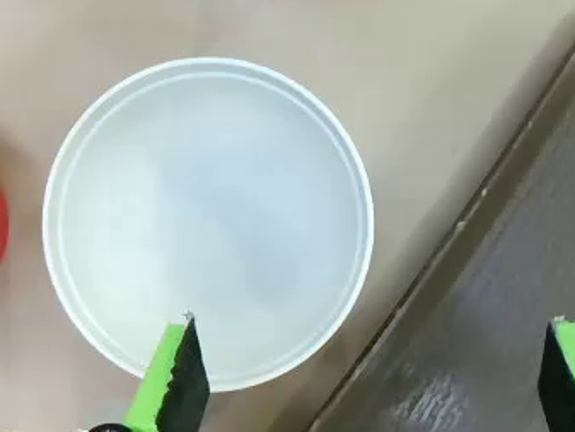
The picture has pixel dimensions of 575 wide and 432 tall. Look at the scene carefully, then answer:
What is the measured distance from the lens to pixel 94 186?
230 millimetres

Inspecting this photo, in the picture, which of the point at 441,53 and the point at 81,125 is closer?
the point at 81,125

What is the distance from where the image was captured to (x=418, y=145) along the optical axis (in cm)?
25.5

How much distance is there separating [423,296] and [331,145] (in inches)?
2.78

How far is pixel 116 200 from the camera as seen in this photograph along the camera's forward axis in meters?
0.249

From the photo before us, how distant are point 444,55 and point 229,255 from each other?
0.126 metres

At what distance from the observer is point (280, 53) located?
258mm

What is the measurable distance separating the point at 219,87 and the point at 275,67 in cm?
4.3

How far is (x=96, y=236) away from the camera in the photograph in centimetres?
23.9

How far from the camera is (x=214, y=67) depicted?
0.212 meters

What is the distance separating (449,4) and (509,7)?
1.14 inches

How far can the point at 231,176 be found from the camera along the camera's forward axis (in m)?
0.253

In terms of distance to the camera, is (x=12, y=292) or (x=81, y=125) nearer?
(x=81, y=125)

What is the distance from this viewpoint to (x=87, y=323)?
8.06 inches

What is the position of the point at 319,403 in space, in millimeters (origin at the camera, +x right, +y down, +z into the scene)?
(12, 77, 247)

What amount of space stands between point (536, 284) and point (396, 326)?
0.221 ft

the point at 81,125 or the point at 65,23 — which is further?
the point at 65,23

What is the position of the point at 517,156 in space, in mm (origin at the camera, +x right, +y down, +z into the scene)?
(93, -24, 238)

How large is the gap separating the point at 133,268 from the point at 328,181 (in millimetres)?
89

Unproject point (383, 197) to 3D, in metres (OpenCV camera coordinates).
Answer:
(0.039, -0.008, 0.253)

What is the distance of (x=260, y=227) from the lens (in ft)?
0.824
